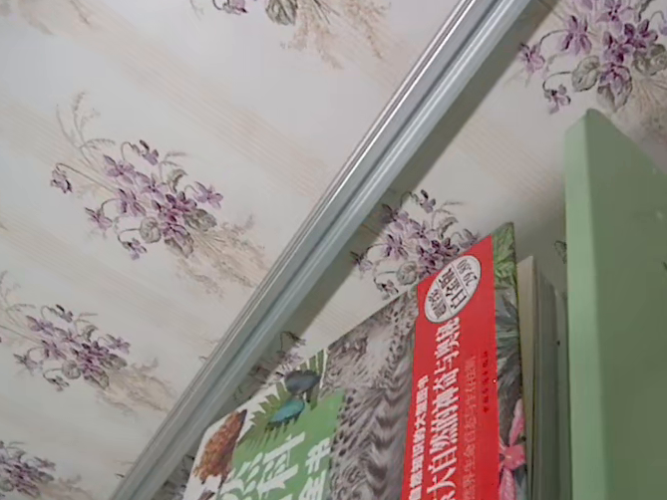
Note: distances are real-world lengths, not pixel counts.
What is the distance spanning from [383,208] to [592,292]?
394 mm

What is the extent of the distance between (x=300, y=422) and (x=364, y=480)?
0.263ft

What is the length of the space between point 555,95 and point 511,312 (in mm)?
303

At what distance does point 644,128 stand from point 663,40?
64 mm

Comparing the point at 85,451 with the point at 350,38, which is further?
the point at 85,451

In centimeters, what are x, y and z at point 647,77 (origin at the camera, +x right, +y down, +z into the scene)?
(24.4, -12.4, 49.3)

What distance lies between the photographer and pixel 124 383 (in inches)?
30.30

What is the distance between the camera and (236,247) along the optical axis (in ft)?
2.119

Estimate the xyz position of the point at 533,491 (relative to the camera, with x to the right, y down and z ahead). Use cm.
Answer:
(6.8, 7.6, 21.1)

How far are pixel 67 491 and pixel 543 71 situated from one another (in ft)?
2.430

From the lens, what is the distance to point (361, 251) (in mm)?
622

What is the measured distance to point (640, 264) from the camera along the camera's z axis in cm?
23.2

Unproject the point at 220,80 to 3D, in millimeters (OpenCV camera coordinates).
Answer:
(-79, -119, 560)

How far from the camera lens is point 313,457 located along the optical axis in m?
0.328

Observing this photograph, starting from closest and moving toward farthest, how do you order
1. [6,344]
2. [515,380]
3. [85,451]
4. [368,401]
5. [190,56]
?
[515,380] → [368,401] → [190,56] → [6,344] → [85,451]

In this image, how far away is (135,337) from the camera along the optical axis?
2.394 ft

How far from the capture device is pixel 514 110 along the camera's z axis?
528 millimetres

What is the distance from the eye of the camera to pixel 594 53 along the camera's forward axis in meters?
0.494

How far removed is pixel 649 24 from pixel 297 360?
1.442 feet

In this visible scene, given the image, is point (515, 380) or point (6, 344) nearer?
point (515, 380)

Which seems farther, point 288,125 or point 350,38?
point 288,125

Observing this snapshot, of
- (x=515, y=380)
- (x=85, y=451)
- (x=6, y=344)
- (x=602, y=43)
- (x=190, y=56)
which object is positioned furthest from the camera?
(x=85, y=451)

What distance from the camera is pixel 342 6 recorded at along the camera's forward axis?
20.11 inches
